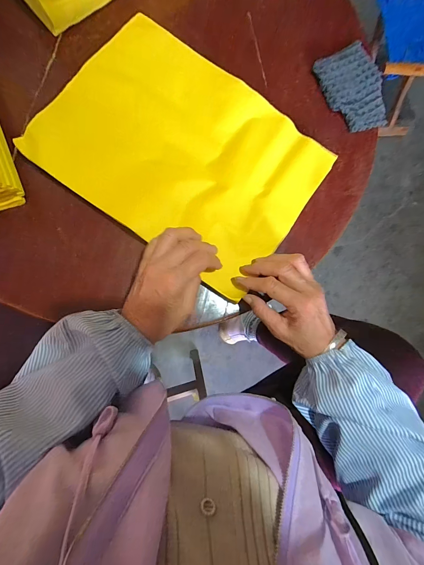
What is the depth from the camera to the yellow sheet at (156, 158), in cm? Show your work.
Edges: (70, 79), (290, 231)
Real size parallel to the image plane ≈ 37.2 cm
Size in pixels = √((290 − 70)² + (231 − 79)²) = 267 px
Focal length ≈ 270 px
Depth = focal length × real size / size in pixels = 270 × 37.2 / 267 = 37.6 cm
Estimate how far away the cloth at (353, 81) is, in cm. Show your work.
Edges: (339, 50), (377, 128)
Real size parallel to the image plane ≈ 14.0 cm
Size in pixels = √((377 − 339)² + (128 − 50)²) = 87 px
Depth = focal length × real size / size in pixels = 270 × 14.0 / 87 = 43.4 cm
